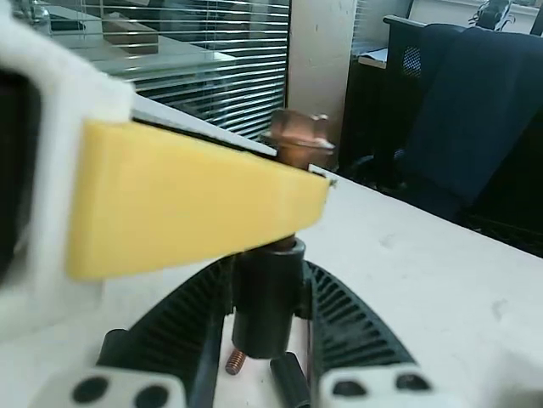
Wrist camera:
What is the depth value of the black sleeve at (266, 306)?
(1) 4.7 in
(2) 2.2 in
1
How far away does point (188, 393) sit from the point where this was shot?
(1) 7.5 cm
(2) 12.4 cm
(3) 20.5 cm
1
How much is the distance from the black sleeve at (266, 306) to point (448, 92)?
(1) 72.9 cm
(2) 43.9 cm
2
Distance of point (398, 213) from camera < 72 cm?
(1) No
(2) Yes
2
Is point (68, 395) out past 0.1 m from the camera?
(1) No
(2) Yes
1
